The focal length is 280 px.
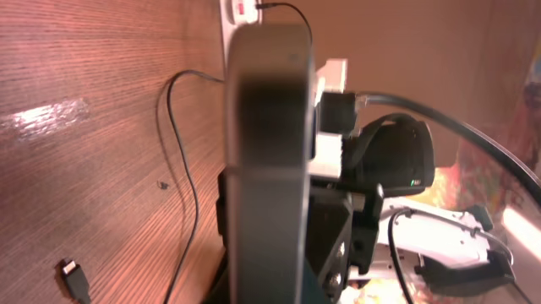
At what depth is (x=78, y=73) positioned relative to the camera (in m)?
0.199

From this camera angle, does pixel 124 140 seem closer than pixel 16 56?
No

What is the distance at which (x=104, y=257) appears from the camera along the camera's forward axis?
0.742ft

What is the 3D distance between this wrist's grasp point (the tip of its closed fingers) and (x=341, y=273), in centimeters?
8.1

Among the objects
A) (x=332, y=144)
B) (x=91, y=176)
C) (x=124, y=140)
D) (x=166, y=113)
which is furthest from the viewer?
(x=166, y=113)

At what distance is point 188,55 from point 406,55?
1.907ft

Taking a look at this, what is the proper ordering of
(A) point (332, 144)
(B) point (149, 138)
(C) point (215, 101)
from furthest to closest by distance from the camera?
(C) point (215, 101) → (B) point (149, 138) → (A) point (332, 144)

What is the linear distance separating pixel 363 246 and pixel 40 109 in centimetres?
22.3

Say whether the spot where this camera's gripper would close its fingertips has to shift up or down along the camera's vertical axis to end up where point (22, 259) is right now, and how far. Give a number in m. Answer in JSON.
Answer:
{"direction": "down", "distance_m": 0.030}

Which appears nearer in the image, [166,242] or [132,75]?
[132,75]

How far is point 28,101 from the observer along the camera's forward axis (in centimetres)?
16.5

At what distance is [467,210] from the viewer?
348 millimetres

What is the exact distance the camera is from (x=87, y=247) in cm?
21.0

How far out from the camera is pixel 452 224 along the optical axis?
319mm

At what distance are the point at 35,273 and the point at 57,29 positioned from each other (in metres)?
0.159

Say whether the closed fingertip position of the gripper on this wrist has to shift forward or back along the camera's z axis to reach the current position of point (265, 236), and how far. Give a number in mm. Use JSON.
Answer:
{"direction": "back", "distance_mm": 45}

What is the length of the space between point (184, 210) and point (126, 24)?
0.747 ft

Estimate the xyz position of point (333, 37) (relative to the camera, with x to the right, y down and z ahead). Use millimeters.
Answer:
(155, -288, 679)

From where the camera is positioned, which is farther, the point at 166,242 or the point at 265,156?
the point at 166,242

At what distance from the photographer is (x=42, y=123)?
0.173 metres

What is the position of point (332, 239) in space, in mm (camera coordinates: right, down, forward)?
(28, 40, 126)

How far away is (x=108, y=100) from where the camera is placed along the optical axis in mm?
228

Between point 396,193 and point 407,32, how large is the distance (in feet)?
1.977

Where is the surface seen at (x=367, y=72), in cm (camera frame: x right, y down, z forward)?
(25.4, -21.4, 72.2)

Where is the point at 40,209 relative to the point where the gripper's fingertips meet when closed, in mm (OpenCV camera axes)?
(-146, 3, 78)

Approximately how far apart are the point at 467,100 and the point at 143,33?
2.736ft

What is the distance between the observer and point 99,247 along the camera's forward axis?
221mm
